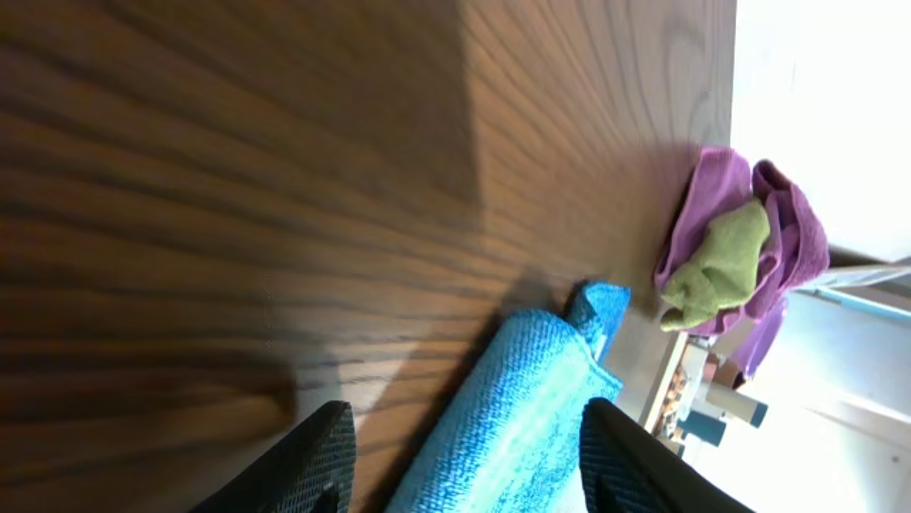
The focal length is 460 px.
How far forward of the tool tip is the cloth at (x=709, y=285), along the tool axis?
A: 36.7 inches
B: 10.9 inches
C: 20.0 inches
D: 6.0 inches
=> B
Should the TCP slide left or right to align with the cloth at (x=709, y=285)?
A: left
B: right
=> B
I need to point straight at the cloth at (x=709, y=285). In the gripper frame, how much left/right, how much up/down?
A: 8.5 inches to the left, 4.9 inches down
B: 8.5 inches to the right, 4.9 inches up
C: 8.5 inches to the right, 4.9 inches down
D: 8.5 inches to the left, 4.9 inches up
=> C
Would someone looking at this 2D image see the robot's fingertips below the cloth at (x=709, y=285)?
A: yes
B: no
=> A
